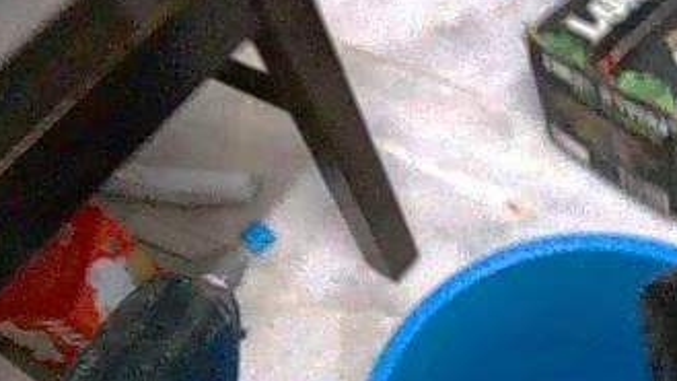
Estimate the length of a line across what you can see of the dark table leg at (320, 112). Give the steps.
Actual size ≈ 4.6 cm
Opposite edges: (296, 122), (352, 99)
Apparent size = √((352 − 296)² + (122 − 99)²) = 61 px
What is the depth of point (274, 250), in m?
0.884
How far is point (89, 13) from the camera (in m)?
0.465
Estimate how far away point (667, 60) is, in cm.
69.8
